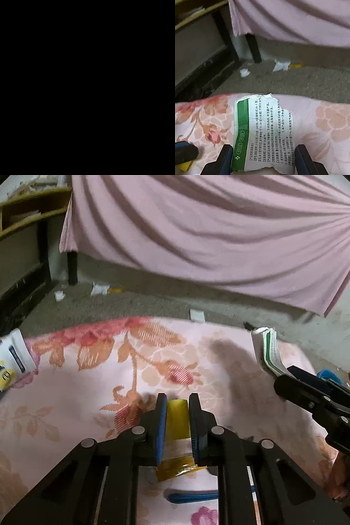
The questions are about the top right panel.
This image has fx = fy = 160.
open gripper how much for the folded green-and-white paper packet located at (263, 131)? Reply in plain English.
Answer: 4.6 cm
